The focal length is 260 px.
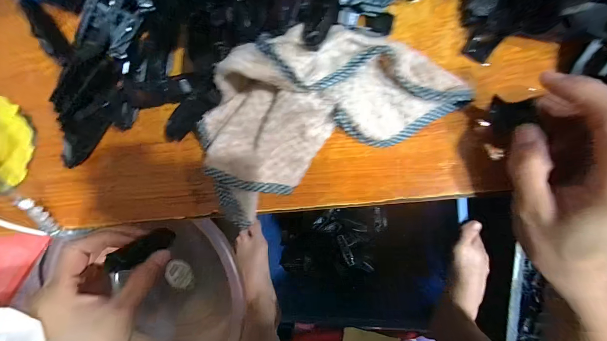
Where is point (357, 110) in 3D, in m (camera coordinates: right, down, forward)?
(0.040, -0.044, 0.190)

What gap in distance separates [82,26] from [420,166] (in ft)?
0.956

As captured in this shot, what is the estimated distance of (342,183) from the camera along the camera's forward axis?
210mm

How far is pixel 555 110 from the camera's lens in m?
0.161

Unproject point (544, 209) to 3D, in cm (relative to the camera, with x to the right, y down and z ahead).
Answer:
(14.4, 2.3, 15.6)

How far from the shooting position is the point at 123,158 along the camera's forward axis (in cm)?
23.9

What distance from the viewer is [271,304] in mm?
454

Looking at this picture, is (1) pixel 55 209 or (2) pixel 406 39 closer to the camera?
(2) pixel 406 39

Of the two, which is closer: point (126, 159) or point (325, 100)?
point (325, 100)

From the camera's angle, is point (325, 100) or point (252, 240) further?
point (252, 240)

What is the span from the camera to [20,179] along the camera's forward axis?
25.4 centimetres

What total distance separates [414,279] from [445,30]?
0.506 m

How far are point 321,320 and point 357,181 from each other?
20.42 inches

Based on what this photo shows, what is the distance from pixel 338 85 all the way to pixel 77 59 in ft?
0.733

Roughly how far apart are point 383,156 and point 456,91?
68 millimetres

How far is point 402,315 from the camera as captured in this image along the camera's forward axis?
525 millimetres

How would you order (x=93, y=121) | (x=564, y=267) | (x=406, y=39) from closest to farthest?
(x=564, y=267)
(x=406, y=39)
(x=93, y=121)

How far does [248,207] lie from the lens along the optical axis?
0.216 metres

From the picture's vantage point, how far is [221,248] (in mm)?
414

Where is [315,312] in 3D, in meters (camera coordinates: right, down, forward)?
(0.029, 0.334, 0.611)

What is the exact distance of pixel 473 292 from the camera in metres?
0.428

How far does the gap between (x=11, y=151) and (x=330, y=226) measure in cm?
55.7

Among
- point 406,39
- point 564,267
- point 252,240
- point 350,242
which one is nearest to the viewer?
point 564,267
